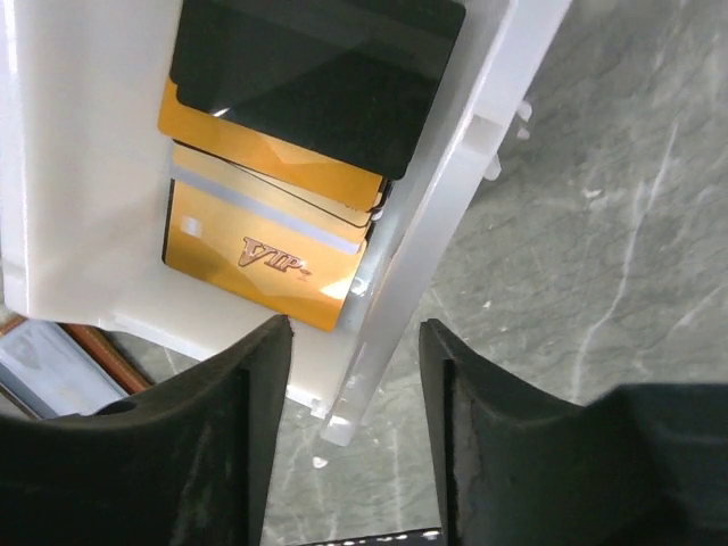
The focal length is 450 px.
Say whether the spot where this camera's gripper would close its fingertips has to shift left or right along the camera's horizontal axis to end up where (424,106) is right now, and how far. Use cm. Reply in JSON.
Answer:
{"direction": "right", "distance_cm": 2.0}

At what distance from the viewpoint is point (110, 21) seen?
4.96 inches

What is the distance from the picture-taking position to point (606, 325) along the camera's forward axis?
0.196 metres

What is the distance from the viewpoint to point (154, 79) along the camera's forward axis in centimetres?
15.0

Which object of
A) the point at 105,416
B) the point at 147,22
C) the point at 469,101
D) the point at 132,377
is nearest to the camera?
the point at 105,416

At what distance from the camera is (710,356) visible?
0.639 feet

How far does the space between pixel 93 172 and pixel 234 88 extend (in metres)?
0.054

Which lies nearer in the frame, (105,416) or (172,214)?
(105,416)

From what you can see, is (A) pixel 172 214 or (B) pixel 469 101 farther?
(A) pixel 172 214

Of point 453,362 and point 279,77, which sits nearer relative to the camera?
point 453,362

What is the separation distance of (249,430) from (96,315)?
0.113 metres

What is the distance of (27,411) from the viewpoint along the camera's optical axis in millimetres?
277

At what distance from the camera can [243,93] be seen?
6.01 inches

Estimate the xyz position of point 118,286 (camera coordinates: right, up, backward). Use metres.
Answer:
(-0.106, -0.007, -0.185)

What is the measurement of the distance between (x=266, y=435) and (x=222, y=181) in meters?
0.109

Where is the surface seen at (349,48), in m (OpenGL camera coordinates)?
(-0.007, 0.072, -0.145)

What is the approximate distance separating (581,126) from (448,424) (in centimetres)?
12.4

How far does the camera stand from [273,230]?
190 mm

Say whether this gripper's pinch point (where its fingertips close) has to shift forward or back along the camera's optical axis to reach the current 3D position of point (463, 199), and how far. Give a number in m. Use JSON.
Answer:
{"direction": "back", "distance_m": 0.048}

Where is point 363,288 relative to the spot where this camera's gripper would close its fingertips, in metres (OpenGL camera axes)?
(-0.001, 0.008, -0.059)

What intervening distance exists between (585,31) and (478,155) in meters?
0.089

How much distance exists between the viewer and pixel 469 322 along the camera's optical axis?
20.8 centimetres

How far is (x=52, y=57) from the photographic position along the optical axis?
11.4cm

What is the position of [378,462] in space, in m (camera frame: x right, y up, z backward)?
(0.003, -0.113, -0.263)

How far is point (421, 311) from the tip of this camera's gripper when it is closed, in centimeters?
6.5

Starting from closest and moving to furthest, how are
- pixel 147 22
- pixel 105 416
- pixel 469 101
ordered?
pixel 105 416, pixel 469 101, pixel 147 22

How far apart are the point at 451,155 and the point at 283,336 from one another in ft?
0.250
